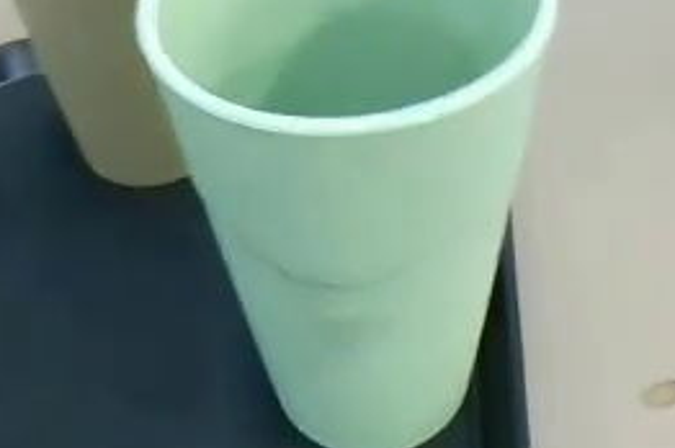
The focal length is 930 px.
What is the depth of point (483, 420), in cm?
29.8
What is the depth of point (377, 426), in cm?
27.4
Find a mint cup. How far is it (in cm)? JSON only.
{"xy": [346, 32], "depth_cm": 24.3}
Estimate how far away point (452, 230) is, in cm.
19.8
